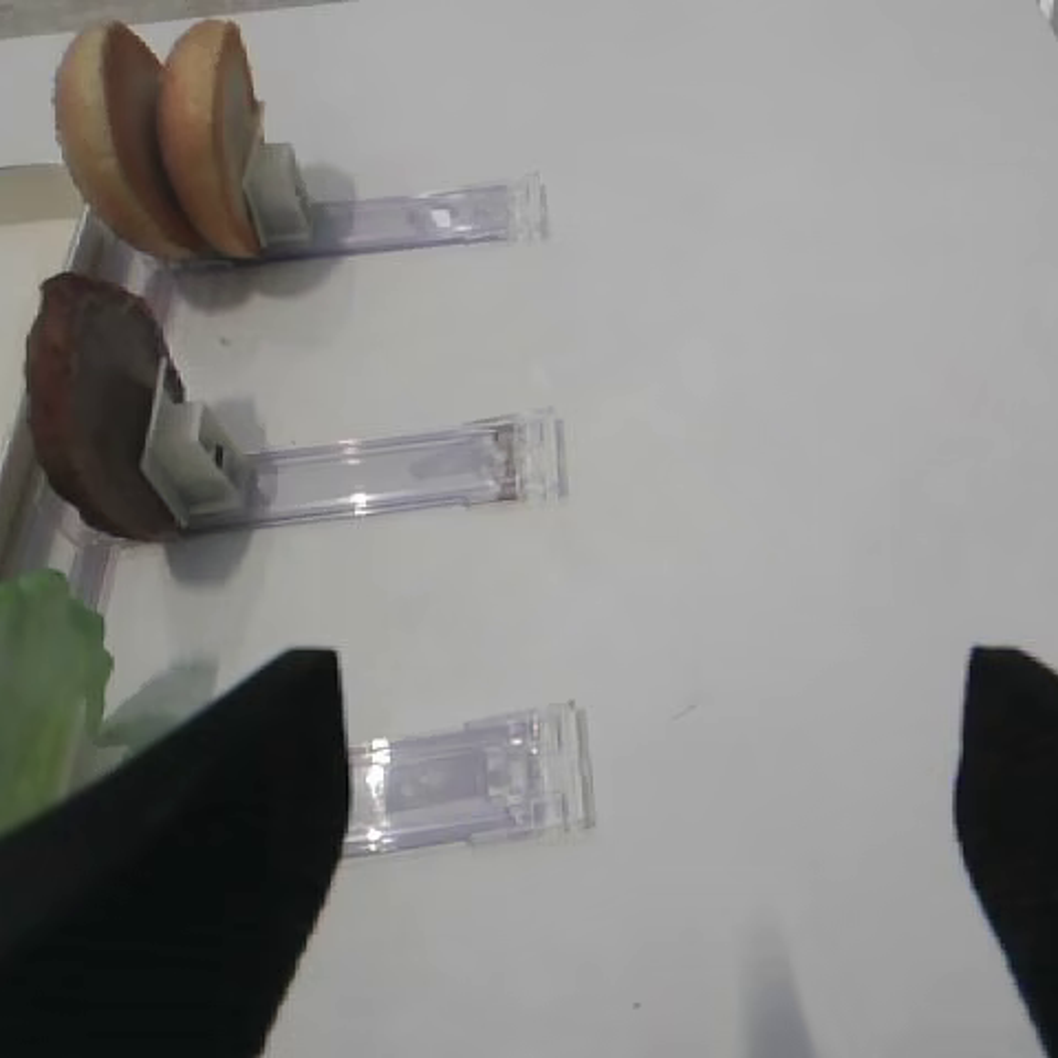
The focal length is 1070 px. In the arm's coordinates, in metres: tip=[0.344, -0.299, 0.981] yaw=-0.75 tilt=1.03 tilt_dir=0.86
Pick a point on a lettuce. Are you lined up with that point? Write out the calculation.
Lettuce: at (12, 682)
Spot straight below the gripper: (700, 1045)
Offset right in the picture ≈ -0.160 m
Offset up in the picture ≈ 0.067 m
Picture right, in the arm's axes = (cos(yaw), sin(yaw)) = (cos(-0.75), sin(-0.75)) = (0.732, -0.682)
Picture up, in the arm's axes = (-sin(yaw), cos(yaw)) = (0.682, 0.732)
Move = offset right · picture right + offset up · picture up = -0.160 · (0.732, -0.682) + 0.067 · (0.682, 0.732) = (-0.071, 0.158) m
Target = tip + move = (0.344, -0.299) + (-0.071, 0.158) = (0.273, -0.141) m
Distance to move = √((-0.071)² + 0.158²) = 0.173 m
Lined up (within 0.02 m)? 0.173 ≥ 0.02, so no
